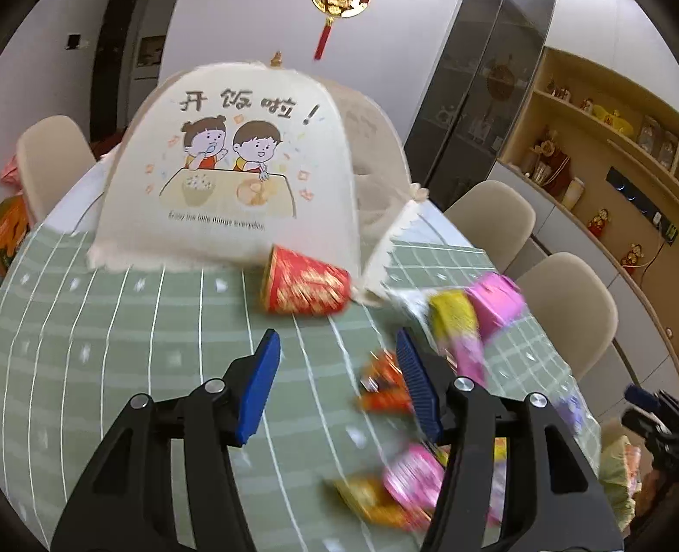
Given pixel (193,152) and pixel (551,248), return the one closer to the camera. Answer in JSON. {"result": "pixel (193,152)"}
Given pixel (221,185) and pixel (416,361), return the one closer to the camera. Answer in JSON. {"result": "pixel (416,361)"}
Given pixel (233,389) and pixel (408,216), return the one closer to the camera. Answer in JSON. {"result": "pixel (233,389)"}
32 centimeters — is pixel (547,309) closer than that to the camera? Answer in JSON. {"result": false}
